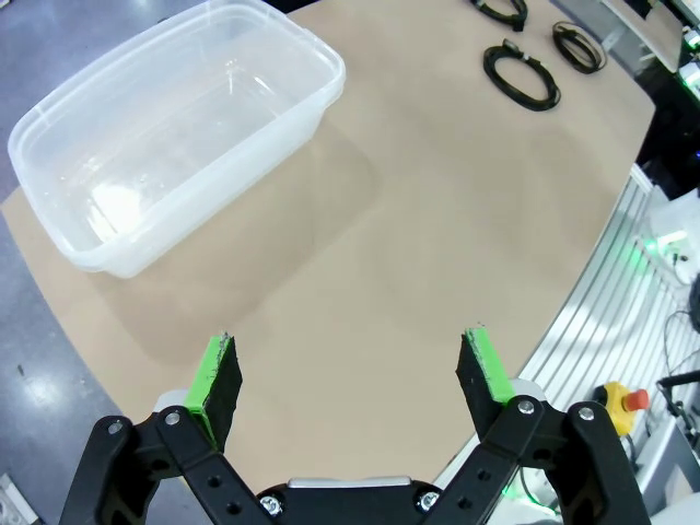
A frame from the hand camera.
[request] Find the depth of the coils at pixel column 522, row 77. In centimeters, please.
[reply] about 60.8 cm
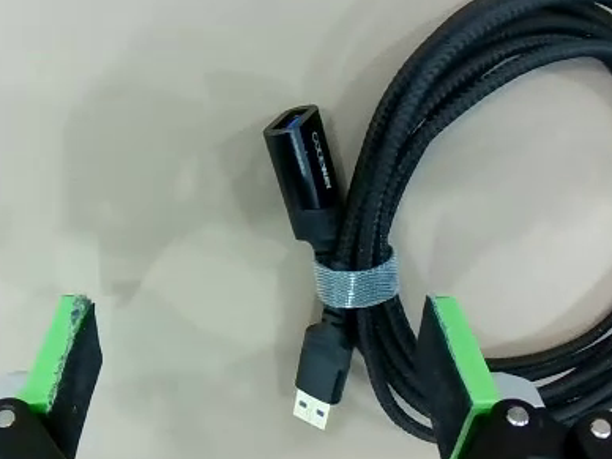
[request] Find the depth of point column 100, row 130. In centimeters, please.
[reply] about 14.0 cm
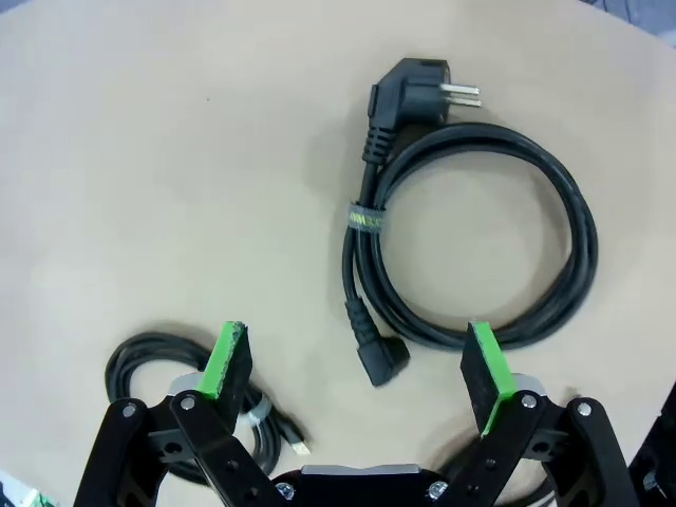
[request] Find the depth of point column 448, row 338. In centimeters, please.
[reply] about 22.4 cm
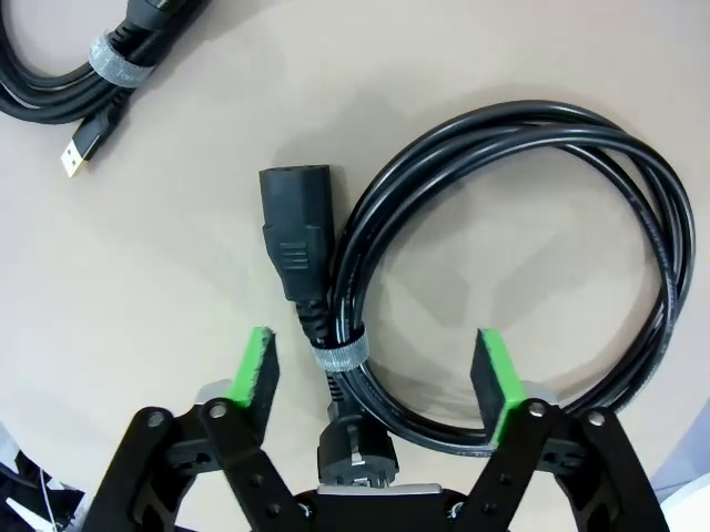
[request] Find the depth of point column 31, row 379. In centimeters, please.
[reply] about 22.2 cm
